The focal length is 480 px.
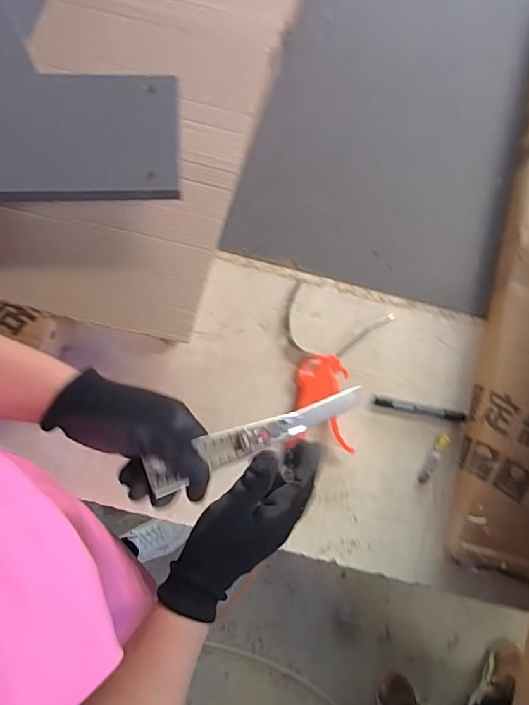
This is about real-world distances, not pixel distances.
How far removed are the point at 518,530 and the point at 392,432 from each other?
0.19 meters

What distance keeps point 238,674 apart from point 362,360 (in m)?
0.91

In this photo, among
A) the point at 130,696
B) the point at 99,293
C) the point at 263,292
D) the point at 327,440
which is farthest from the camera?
the point at 263,292

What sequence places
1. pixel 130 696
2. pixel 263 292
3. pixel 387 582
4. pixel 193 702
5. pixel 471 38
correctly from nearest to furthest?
pixel 130 696 < pixel 263 292 < pixel 471 38 < pixel 193 702 < pixel 387 582

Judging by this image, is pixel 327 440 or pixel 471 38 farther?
pixel 471 38

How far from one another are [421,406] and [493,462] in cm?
11.9

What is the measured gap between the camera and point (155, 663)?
1.079 feet

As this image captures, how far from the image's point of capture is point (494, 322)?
68.1 centimetres

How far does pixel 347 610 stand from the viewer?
117.2 centimetres

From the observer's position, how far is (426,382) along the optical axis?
26.27 inches

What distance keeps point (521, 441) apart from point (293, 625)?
85.4cm

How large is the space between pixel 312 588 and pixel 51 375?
106.8 cm

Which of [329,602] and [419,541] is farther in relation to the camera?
[329,602]

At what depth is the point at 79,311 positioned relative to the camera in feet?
1.79

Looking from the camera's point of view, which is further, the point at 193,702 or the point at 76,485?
the point at 193,702

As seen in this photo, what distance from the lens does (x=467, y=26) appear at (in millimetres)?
900

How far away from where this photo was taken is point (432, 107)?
0.86 metres

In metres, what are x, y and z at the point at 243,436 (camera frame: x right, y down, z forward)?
(-0.017, 0.075, 0.408)

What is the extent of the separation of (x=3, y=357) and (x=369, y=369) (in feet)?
1.54

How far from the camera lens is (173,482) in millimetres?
375

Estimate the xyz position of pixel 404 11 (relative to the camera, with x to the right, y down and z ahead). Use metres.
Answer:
(0.261, -0.629, 0.929)

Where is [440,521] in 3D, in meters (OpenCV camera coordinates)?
(0.234, 0.227, 0.607)

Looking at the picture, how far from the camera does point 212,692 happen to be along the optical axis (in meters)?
1.08
